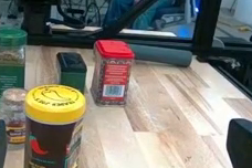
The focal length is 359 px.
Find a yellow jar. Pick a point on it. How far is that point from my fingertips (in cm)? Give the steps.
Where the fingertips would meet: pixel (123, 139), depth ≈ 11.0 cm
Yellow jar: pixel (54, 149), depth ≈ 28.3 cm
Ahead = object depth - fingertip depth = 28.3 - 11.0 = 17.3 cm
Right of the fingertips ≈ -3.8 cm
Down from the fingertips ≈ 3.9 cm
Total distance = sqrt(ahead^2 + right^2 + down^2) = sqrt(17.3^2 + (-3.8)^2 + 3.9^2) = 18.1 cm
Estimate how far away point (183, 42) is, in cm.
82.4
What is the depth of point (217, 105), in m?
0.57
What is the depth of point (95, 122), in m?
0.48
